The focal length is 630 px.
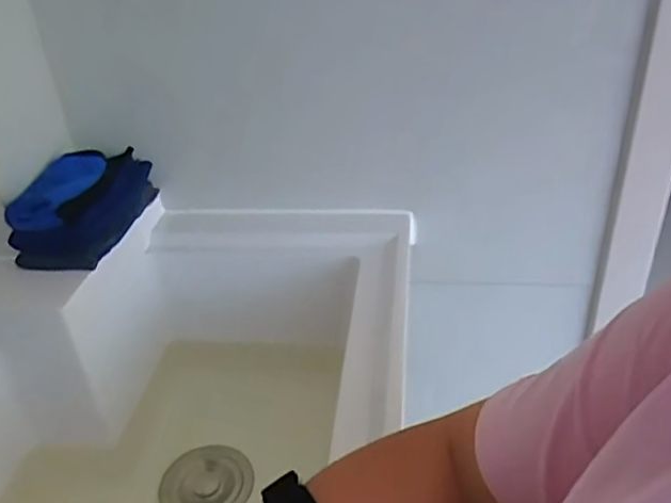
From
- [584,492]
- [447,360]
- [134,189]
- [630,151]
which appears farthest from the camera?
[447,360]

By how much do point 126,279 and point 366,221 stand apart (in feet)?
1.09

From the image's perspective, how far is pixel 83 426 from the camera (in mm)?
711

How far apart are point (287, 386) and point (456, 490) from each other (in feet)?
1.96

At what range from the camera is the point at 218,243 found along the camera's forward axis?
0.84m

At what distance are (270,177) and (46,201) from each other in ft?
0.93

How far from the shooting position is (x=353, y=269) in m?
0.82

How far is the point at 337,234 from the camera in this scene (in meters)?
0.81

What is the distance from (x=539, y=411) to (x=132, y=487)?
58.2cm

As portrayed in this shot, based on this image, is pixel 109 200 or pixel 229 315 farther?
pixel 229 315

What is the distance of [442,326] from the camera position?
3.101ft

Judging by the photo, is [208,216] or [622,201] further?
[208,216]

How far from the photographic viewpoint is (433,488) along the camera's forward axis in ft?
1.09

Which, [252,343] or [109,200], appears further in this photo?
[252,343]

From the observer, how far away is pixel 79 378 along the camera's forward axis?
699 mm

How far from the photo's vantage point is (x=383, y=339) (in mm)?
923

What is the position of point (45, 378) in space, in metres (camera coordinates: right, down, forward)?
(-0.320, 0.140, 0.693)

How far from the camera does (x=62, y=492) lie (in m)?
0.70

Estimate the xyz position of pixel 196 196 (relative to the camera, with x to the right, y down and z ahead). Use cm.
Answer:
(-19.6, -7.8, 89.2)

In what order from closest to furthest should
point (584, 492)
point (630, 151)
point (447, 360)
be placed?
point (584, 492) → point (630, 151) → point (447, 360)

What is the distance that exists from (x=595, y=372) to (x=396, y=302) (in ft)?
2.07

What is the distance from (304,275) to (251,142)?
7.38 inches

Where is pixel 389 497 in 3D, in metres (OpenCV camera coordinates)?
(0.028, 0.129, 0.334)
